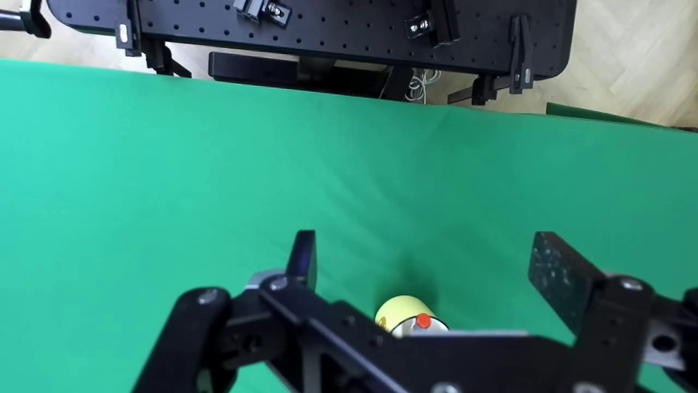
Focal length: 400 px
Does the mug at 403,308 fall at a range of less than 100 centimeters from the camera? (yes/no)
yes
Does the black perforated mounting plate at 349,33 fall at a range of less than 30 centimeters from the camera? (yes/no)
no
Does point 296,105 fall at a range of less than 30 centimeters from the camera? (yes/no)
no
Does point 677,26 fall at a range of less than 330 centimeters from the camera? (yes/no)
yes
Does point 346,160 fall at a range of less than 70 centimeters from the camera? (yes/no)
yes
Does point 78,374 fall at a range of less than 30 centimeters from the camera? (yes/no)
no
